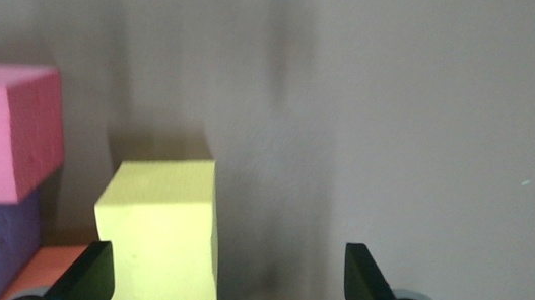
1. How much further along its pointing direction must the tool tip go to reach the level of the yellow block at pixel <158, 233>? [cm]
approximately 2 cm
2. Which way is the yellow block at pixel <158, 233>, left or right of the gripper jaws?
left
